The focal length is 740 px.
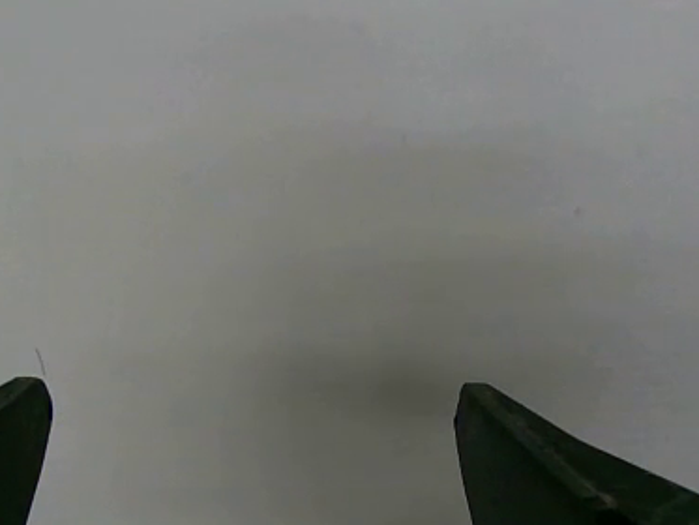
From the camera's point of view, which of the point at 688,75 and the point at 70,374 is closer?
the point at 688,75

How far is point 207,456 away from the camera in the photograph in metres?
0.303

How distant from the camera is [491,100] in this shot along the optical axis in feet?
0.820

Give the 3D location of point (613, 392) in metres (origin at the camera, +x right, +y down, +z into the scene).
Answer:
(0.091, 0.046, 0.263)

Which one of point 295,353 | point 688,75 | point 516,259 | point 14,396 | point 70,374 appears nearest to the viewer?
point 14,396

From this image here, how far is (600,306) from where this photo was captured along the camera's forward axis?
0.846ft

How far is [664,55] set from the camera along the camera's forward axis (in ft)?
0.780

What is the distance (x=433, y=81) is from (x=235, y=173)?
7.8 centimetres

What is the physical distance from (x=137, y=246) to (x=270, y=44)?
0.094 m

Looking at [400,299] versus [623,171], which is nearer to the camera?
[623,171]

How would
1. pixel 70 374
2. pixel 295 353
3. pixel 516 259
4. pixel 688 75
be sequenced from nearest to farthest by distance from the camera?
pixel 688 75, pixel 516 259, pixel 295 353, pixel 70 374

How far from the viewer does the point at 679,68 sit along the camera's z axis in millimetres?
238

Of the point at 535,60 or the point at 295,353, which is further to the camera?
the point at 295,353

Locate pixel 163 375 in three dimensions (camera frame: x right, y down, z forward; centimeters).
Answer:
(-7.7, 4.7, 29.8)

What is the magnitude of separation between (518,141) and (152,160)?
13.3 centimetres

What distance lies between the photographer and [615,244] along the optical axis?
0.252 m

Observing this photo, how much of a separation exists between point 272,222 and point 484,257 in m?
0.077

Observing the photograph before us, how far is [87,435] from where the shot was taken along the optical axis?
313 millimetres

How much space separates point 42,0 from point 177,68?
60mm

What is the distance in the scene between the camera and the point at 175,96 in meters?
0.271

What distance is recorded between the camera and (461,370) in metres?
0.272

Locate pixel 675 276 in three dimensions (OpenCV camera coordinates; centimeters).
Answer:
(10.6, 0.5, 25.1)

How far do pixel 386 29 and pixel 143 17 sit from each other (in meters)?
0.089
